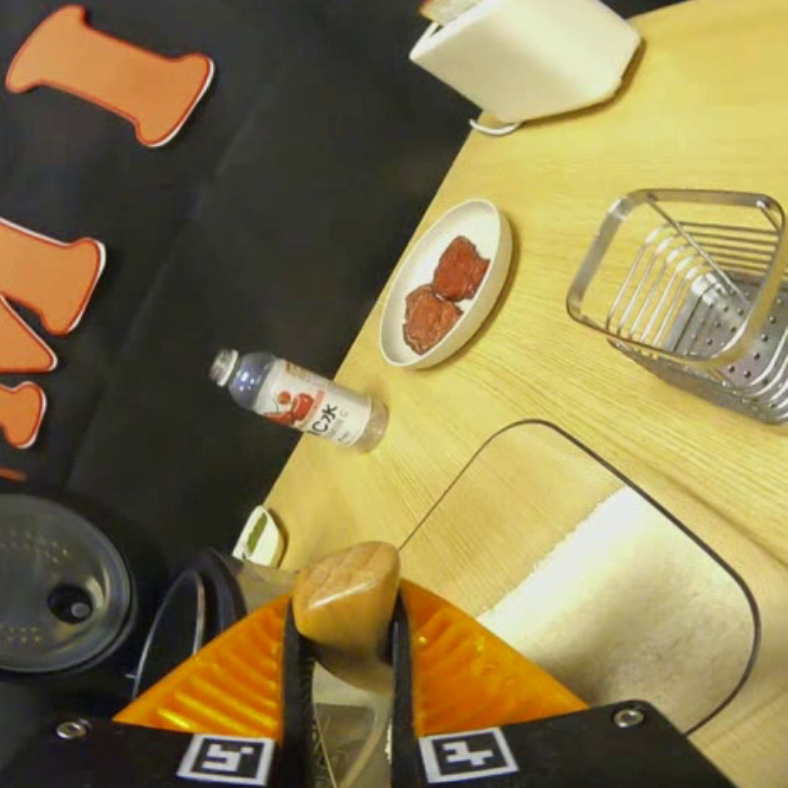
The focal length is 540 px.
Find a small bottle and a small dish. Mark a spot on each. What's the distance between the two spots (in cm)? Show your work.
Small bottle: pixel (273, 387), depth ≈ 51.9 cm
Small dish: pixel (474, 224), depth ≈ 55.4 cm
Difference in the image plane ≈ 28.7 cm
Depth difference = 55.4 - 51.9 = 3.5 cm
Straight-line distance = √(difference in the image plane² + depth difference²) = √(28.7² + 3.5²) = 28.9 cm
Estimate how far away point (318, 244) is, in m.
0.745
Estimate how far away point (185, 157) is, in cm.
66.9
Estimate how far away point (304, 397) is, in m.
0.526
